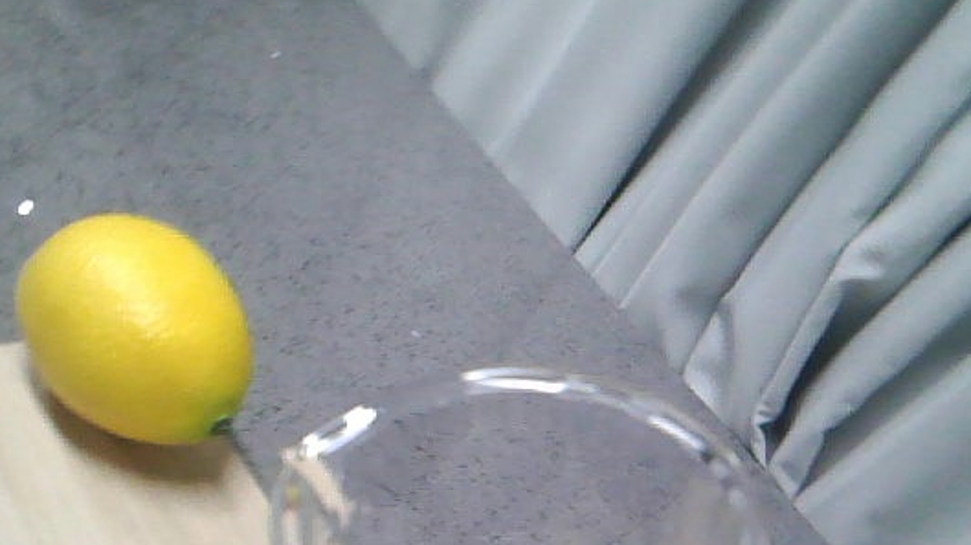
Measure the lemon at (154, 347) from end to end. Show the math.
Physical size: about 8.1 cm
Opposite edges: (47, 240), (229, 422)
Size in pixels = sqrt((229 - 47)^2 + (422 - 240)^2) = 257 px
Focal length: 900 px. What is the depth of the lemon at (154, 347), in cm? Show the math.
Distance = focal length * physical size / size in pixels = 900 * 8.1 / 257 = 28.4 cm
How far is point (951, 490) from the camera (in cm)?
52.3
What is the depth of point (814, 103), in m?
0.515
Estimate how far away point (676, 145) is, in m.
0.602
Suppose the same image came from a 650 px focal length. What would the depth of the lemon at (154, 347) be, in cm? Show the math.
Distance = focal length * physical size / size in pixels = 650 * 8.1 / 257 = 20.5 cm
